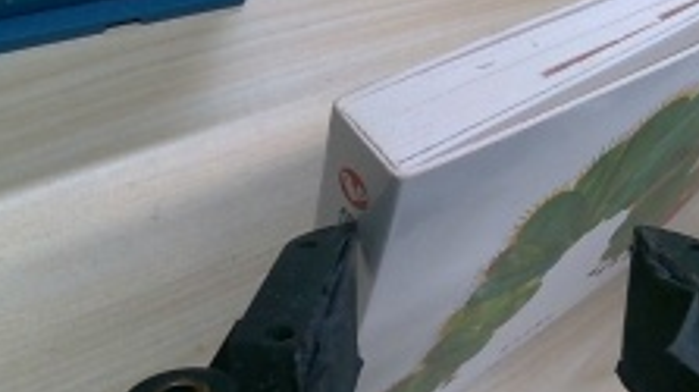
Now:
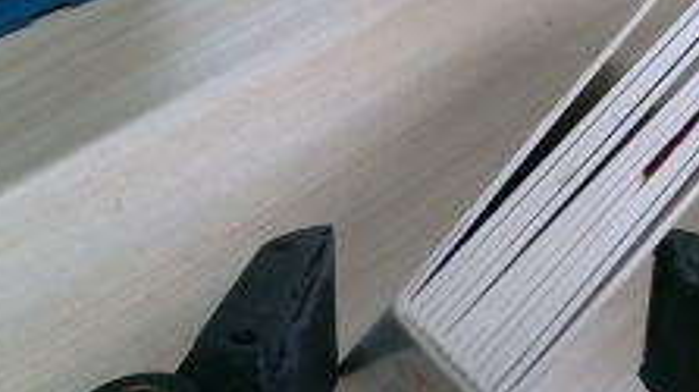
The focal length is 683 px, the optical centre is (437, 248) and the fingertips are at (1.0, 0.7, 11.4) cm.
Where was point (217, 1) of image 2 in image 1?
[274, 43]
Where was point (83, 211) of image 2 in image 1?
[124, 212]
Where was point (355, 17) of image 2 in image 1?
[395, 79]
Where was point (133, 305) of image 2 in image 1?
[156, 309]
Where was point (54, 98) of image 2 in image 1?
[114, 103]
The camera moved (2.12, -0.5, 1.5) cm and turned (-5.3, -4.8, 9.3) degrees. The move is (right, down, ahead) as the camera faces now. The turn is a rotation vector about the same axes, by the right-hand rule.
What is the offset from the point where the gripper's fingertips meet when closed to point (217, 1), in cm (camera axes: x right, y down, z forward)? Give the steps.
Same point in image 1: (274, 43)
Lens distortion: small
Corrected for the turn = (274, 43) rotated by (5.3, 4.8, -9.3) degrees = (293, 2)
Parallax in x = 293 - 217 = 76 px
Pixels from centre = 293 - 437 = -144 px
Depth = (focal length * move right - pixels from centre * move ahead) / parallax = (683 * 2.12 - (-144) * 1.5) / 76 = (1447.96 - (-216)) / 76 = 1663.96 / 76 = 21.9 cm
Right of the camera = (x - centre x) * depth / focal length = (217 - 437) * 21.9 / 683 = -7.1 cm
Down from the camera = (y - centre y) * depth / focal length = (1 - 248) * 21.9 / 683 = -7.9 cm
From the fingertips = (right, down, depth) - fingertips = (-7.1, -7.9, 21.9) - (1.0, 0.7, 11.4) = (-8.1, -8.6, 10.5) cm
If I closed now, would that point be between the fingertips? no
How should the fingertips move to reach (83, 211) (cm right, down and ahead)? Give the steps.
Same point in image 1: (124, 212)
Lens distortion: small
Corrected for the turn = (124, 212) rotated by (5.3, 4.8, -9.3) degrees = (182, 196)
Parallax in x = 182 - 83 = 99 px
Pixels from centre = 182 - 437 = -255 px
Depth = (focal length * move right - pixels from centre * move ahead) / parallax = (683 * 2.12 - (-255) * 1.5) / 99 = (1447.96 - (-382.5)) / 99 = 1830.46 / 99 = 18.5 cm
Right of the camera = (x - centre x) * depth / focal length = (83 - 437) * 18.5 / 683 = -9.6 cm
Down from the camera = (y - centre y) * depth / focal length = (211 - 248) * 18.5 / 683 = -1.0 cm
From the fingertips = (right, down, depth) - fingertips = (-9.6, -1.0, 18.5) - (1.0, 0.7, 11.4) = (-10.6, -1.7, 7.1) cm
If I closed now, would that point be between the fingertips? no
